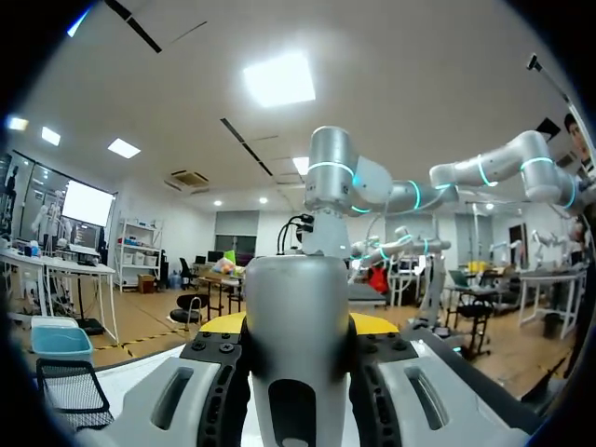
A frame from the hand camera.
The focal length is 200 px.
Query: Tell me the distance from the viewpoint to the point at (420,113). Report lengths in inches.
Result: 66.4 inches
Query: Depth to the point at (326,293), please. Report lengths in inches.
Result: 3.1 inches
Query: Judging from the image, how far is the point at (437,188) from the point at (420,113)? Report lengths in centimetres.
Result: 188.6 centimetres
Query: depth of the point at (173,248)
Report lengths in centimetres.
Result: 449.8 centimetres
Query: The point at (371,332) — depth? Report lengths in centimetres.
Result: 7.8 centimetres
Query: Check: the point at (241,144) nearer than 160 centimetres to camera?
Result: nope
